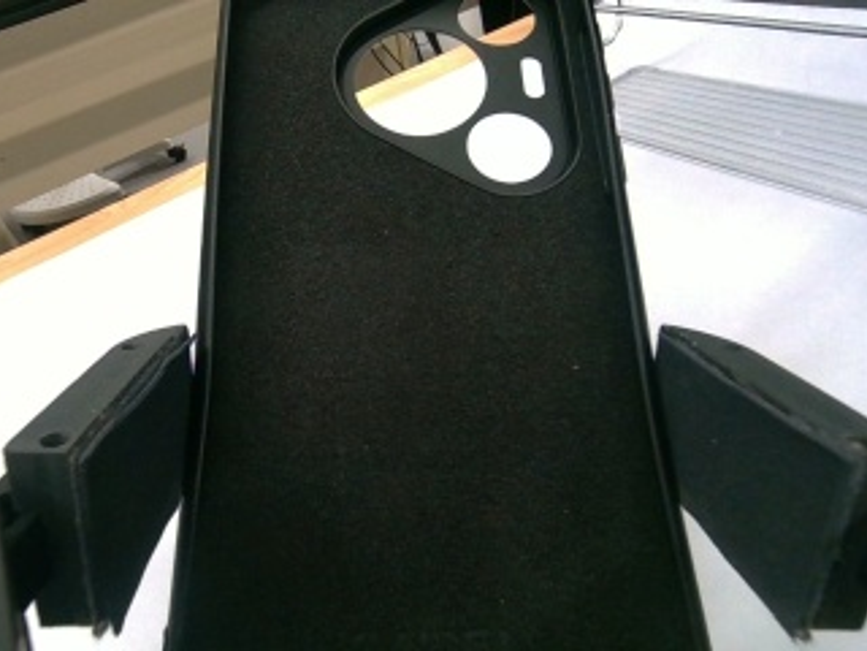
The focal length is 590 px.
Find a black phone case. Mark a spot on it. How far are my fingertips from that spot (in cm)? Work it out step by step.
Where the fingertips would meet: at (408, 364), depth ≈ 11.4 cm
Black phone case: at (432, 495), depth ≈ 9.0 cm
Ahead = object depth - fingertip depth = 9.0 - 11.4 = -2.4 cm
Right of the fingertips ≈ 0.2 cm
Down from the fingertips ≈ 1.8 cm
Total distance = sqrt(ahead^2 + right^2 + down^2) = sqrt((-2.4)^2 + 0.2^2 + 1.8^2) = 3.0 cm
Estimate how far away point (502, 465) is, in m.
0.091
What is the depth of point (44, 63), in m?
1.200
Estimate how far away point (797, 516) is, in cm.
6.7
